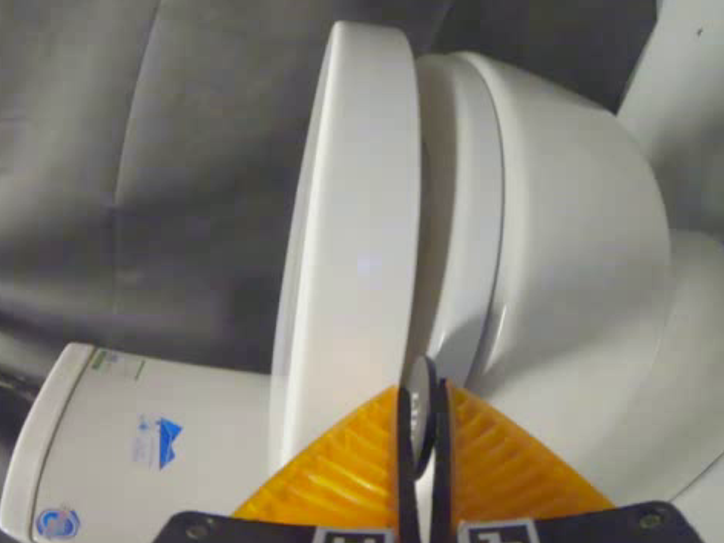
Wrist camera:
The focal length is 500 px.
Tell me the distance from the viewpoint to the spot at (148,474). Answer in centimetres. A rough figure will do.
Roughly 43 centimetres.
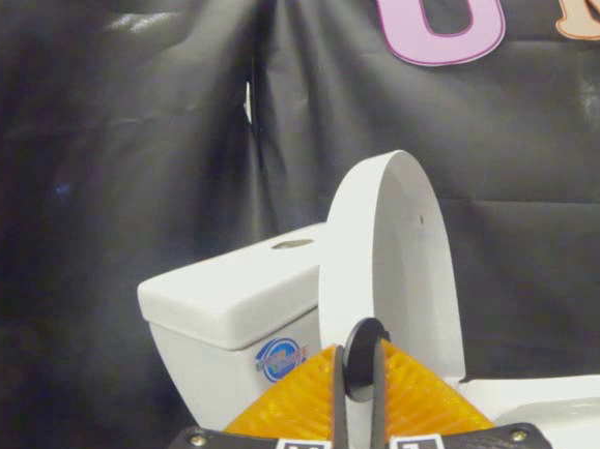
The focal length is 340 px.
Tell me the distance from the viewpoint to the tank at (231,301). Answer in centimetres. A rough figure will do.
Roughly 20 centimetres.
